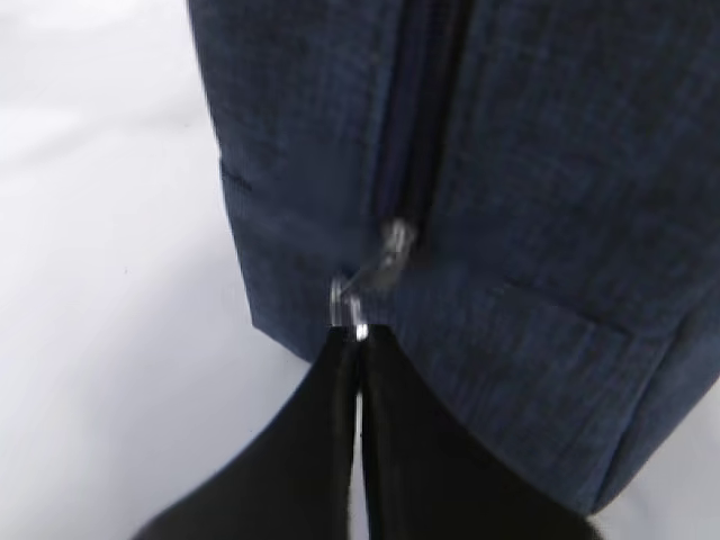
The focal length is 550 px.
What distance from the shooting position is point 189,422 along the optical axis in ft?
0.637

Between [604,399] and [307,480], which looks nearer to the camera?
[307,480]

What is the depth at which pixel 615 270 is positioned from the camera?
90 millimetres

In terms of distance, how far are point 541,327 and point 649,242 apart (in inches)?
1.13

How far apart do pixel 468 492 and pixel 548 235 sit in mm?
46

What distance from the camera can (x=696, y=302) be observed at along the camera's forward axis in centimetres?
8.9

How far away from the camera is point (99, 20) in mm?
425

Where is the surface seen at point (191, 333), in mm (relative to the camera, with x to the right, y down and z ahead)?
(-68, 33, 220)

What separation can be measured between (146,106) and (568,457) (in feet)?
0.998

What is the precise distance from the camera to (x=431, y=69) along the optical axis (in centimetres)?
8.5

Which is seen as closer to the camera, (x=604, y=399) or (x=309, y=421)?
(x=309, y=421)

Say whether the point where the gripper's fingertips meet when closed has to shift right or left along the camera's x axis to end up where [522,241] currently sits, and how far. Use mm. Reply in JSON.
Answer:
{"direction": "right", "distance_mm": 29}

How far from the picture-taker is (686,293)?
0.288 feet

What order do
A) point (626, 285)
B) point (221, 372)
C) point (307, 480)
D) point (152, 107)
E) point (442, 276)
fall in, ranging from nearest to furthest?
point (307, 480)
point (626, 285)
point (442, 276)
point (221, 372)
point (152, 107)

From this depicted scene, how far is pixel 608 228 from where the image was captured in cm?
8.6

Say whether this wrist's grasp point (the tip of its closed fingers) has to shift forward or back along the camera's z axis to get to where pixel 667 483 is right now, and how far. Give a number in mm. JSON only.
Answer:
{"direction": "forward", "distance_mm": 41}

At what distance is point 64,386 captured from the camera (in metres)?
0.211

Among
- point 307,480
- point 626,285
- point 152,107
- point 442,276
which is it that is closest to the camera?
point 307,480

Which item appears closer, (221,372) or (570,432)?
(570,432)

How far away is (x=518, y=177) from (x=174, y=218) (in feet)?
0.693

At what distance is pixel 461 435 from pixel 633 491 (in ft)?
0.377

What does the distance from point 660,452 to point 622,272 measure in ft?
0.355

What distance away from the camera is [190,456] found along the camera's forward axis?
7.33 inches

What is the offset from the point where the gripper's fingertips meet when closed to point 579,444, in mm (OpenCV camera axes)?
(49, 18, 3)

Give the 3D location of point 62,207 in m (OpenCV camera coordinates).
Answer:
(-0.151, -0.021, 0.281)

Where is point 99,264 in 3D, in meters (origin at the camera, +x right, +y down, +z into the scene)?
(-0.119, 0.007, 0.251)

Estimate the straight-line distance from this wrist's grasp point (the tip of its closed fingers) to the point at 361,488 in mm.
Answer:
70
